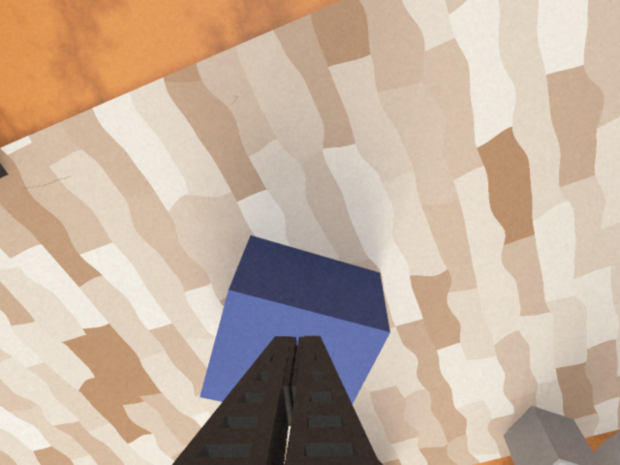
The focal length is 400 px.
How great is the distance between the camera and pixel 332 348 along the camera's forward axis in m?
0.145

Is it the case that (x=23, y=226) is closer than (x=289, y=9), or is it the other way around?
(x=289, y=9)

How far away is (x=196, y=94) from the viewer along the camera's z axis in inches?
5.67

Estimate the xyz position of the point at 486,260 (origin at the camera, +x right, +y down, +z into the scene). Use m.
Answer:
(0.077, 0.012, 0.168)

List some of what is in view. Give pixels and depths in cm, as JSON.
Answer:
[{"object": "block", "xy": [296, 308], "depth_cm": 13.7}]

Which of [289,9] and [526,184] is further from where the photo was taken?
[526,184]

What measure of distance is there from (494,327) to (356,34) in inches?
5.66

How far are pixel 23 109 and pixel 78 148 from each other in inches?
0.82

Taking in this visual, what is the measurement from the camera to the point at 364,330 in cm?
14.1

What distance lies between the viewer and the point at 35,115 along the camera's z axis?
0.501 feet

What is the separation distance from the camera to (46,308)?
19.4 centimetres

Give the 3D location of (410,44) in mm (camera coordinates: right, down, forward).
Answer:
(34, -63, 131)

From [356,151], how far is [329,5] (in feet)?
0.160

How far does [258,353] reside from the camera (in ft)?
0.486

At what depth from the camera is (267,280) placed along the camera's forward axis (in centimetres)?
14.6

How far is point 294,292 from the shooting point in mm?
144

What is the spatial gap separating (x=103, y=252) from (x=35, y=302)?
1.79 inches
